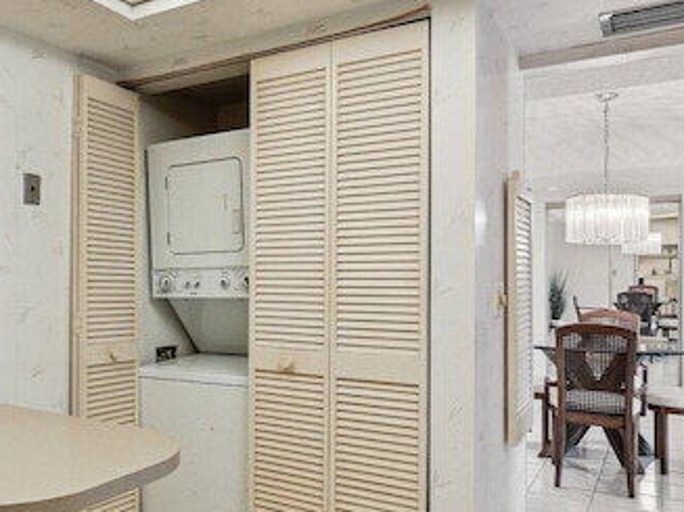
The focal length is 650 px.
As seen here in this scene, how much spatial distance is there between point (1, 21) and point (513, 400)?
2.45m

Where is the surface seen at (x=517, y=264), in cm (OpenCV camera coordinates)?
(69, 4, 286)

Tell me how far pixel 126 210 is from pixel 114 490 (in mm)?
1810

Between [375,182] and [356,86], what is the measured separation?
1.18ft

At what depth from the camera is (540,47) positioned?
299 centimetres

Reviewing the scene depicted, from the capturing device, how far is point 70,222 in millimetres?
2632

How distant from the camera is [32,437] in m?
1.65

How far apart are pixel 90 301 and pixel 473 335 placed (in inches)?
60.5

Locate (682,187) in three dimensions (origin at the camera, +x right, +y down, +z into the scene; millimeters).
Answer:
(3513, -716, 7844)

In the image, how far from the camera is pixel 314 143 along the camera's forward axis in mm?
2505

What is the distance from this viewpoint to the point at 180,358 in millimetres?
3249

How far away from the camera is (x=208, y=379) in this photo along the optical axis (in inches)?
108

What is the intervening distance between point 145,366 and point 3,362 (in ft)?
2.47

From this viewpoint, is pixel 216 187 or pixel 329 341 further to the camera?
pixel 216 187

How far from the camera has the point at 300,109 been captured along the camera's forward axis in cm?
254

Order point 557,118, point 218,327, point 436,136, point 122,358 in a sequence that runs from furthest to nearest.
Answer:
1. point 557,118
2. point 218,327
3. point 122,358
4. point 436,136

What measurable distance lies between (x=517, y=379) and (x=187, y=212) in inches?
62.0

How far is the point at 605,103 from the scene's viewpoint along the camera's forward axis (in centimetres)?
529

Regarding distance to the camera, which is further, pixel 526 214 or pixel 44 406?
pixel 526 214

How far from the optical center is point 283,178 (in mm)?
2561

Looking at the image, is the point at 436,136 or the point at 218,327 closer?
the point at 436,136

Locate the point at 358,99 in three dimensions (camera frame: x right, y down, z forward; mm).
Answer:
(43, -563, 2434)

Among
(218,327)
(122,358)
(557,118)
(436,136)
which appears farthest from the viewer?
(557,118)
